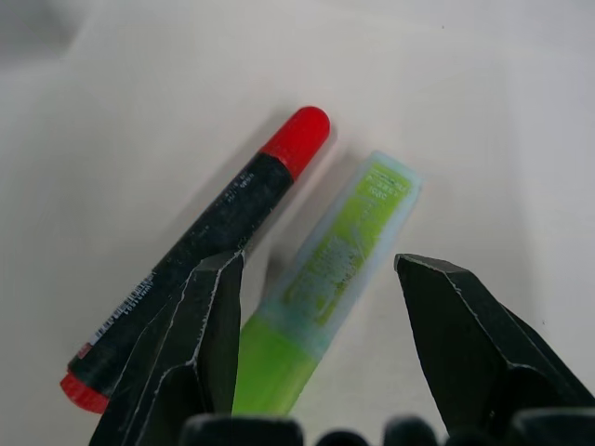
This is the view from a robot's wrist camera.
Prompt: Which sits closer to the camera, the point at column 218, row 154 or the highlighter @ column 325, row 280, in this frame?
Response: The highlighter @ column 325, row 280.

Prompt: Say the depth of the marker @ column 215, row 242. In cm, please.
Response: 12.3 cm.

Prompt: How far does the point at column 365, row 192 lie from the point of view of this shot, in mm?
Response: 142 mm.

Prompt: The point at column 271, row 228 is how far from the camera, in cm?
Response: 13.9 cm.

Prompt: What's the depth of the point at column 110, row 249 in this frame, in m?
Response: 0.130 m.

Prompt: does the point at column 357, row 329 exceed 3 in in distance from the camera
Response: Yes.

